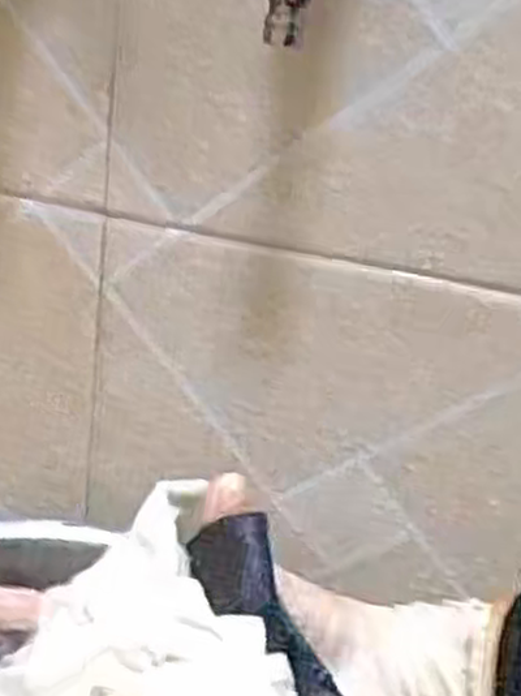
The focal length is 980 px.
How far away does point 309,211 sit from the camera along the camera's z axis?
0.466 m

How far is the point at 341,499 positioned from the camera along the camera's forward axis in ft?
1.749

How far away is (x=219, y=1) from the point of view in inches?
17.19

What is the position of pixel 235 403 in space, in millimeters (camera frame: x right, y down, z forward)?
(-14, 30, 522)

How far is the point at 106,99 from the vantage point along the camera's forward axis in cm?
46.6

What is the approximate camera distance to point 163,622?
0.923 ft

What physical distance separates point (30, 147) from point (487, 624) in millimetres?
306

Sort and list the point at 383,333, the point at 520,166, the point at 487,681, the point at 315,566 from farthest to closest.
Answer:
1. the point at 315,566
2. the point at 383,333
3. the point at 520,166
4. the point at 487,681

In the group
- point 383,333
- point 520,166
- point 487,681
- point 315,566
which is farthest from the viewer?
point 315,566

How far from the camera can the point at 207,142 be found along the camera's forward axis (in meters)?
0.463

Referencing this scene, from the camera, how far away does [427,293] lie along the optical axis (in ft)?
1.557

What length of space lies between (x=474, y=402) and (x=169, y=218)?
176mm

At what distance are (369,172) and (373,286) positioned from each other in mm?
56

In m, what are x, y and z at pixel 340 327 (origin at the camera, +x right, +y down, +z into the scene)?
(0.039, -0.010, 0.492)

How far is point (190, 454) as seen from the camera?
1.763ft

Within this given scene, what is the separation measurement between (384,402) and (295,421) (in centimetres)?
4.9

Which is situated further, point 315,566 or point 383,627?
point 315,566

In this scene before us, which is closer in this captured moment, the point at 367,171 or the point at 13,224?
the point at 367,171

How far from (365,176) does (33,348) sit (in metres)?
0.204

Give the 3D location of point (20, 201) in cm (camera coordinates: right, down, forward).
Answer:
(-12.1, -7.4, 49.0)

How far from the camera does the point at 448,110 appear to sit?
1.428 ft

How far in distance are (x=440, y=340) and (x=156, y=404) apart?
155mm
